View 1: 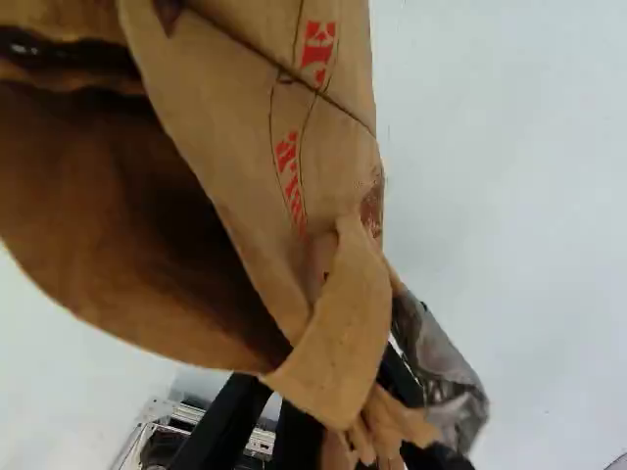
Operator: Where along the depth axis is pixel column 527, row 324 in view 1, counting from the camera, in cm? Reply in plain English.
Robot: Judging by eye, pixel column 527, row 324 in view 1 is 56.1 cm from the camera.
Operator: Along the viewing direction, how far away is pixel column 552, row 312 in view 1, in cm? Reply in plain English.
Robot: The photo places pixel column 552, row 312 in view 1 at a depth of 55.6 cm.
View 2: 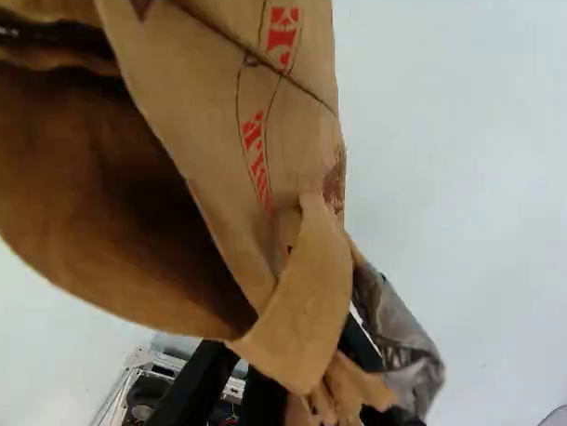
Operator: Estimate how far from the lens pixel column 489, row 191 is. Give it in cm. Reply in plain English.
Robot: The camera sees pixel column 489, row 191 at a depth of 54.4 cm.
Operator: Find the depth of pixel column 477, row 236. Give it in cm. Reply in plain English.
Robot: From the viewpoint of this photo, pixel column 477, row 236 is 57.6 cm away.
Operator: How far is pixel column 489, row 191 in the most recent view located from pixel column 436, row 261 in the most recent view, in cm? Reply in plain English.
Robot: The Euclidean distance from pixel column 489, row 191 in the most recent view to pixel column 436, row 261 in the most recent view measures 21.8 cm.
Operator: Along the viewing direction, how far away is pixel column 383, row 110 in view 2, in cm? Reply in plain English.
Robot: The camera is separated from pixel column 383, row 110 in view 2 by 47.9 cm.
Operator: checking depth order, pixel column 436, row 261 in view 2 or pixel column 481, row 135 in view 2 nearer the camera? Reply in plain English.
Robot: Between pixel column 436, row 261 in view 2 and pixel column 481, row 135 in view 2, the lens is nearest to pixel column 481, row 135 in view 2.
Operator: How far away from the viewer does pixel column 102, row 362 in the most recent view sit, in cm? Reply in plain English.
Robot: The distance between the lens and pixel column 102, row 362 in the most recent view is 62.4 cm.
